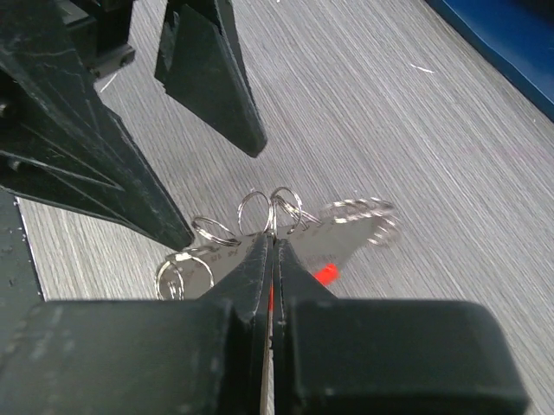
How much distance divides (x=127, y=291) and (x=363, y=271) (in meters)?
0.176

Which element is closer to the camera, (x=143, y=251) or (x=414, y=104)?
(x=143, y=251)

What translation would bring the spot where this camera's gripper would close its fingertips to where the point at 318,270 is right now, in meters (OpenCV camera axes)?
(0.029, 0.024, 0.077)

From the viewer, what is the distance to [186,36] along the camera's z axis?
16.7 cm

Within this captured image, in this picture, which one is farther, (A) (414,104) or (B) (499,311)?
(A) (414,104)

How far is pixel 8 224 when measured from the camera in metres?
0.260

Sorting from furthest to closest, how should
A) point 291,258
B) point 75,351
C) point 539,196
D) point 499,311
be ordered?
1. point 539,196
2. point 499,311
3. point 291,258
4. point 75,351

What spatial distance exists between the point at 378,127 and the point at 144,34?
23.9 centimetres

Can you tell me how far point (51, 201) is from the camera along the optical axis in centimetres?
13.7

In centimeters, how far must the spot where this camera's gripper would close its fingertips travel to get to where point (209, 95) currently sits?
9.4

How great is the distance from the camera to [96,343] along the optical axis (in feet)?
0.105

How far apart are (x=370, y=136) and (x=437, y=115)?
6.7cm

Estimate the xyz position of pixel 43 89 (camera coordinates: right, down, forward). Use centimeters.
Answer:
(-6.5, -3.3, 9.3)

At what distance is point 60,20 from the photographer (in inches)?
3.67

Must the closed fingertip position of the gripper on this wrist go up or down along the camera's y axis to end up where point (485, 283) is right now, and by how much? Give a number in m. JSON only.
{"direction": "down", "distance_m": 0.040}

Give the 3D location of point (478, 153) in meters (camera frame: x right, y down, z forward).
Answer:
(0.174, -0.047, 0.293)

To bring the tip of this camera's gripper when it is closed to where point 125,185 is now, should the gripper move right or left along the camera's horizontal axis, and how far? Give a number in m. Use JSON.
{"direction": "left", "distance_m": 0.054}

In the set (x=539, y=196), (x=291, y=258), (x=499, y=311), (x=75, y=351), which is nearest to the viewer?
(x=75, y=351)

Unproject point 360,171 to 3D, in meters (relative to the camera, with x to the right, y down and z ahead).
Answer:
(0.069, -0.030, 0.284)

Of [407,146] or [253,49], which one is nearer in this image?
[407,146]

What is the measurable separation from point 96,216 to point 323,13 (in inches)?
11.99

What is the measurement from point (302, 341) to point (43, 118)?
0.124 m

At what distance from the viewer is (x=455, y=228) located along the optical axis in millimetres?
270

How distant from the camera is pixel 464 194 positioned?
11.02 inches

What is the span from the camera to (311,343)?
33 mm

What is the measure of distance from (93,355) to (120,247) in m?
0.249

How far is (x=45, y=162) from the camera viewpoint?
4.79 inches
